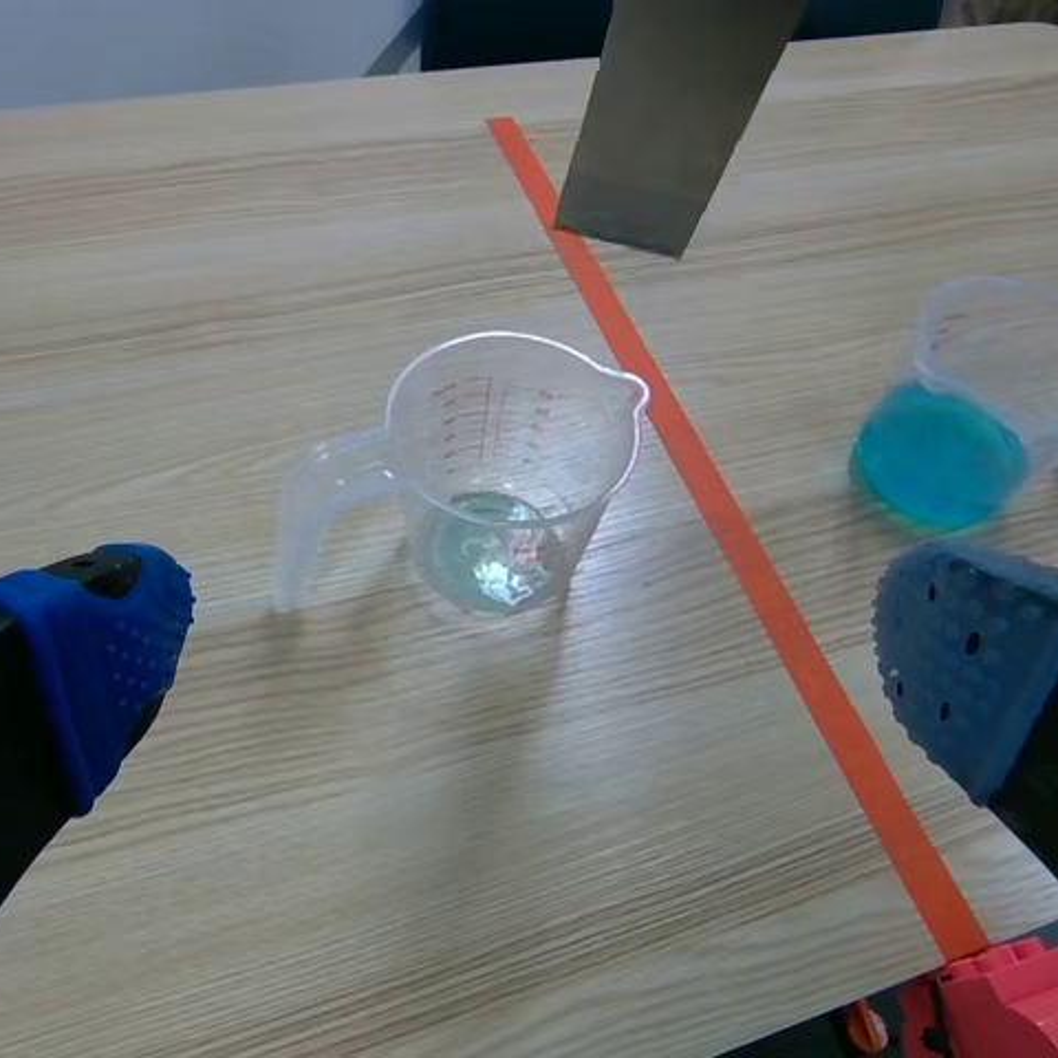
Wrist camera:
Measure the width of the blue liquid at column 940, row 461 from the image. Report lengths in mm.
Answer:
About 70 mm
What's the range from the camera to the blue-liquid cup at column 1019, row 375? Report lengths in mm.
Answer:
About 418 mm
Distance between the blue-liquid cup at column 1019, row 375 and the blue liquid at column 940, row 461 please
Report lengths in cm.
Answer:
About 7.8 cm
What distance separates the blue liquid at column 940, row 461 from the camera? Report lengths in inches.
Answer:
About 15.2 in
